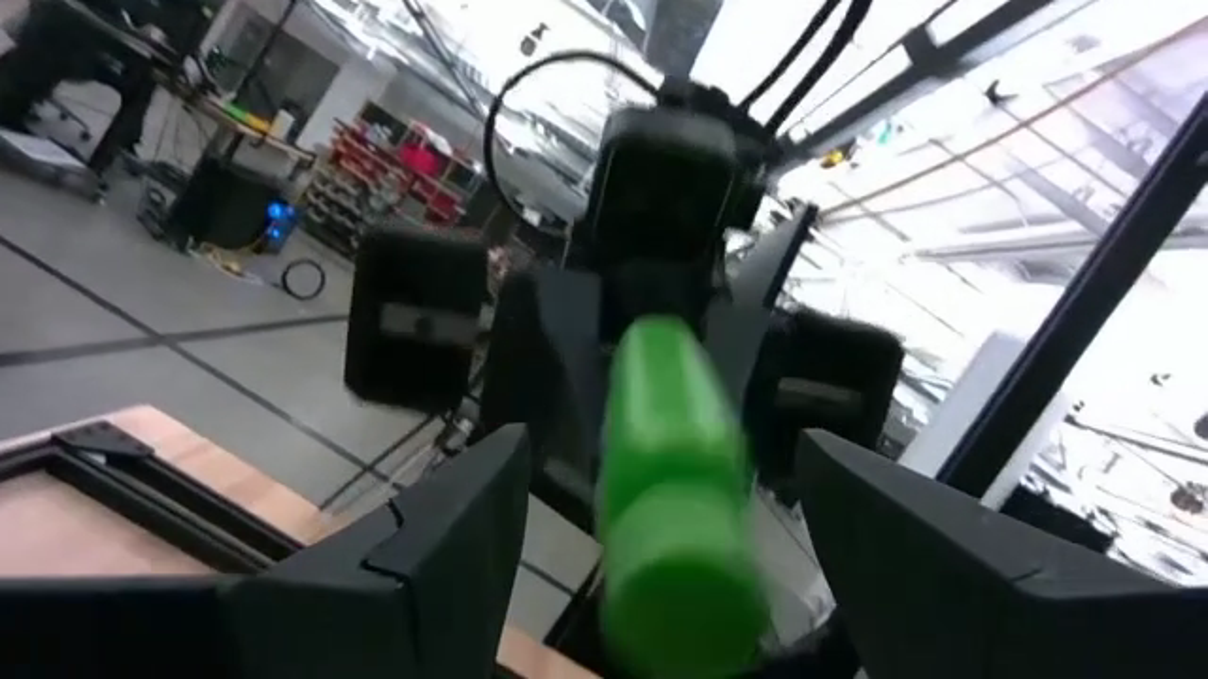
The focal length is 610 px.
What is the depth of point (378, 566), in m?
0.060
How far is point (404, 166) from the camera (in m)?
4.570
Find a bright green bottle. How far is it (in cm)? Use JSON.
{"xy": [686, 596], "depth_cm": 7.9}
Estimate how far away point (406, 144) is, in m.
4.559
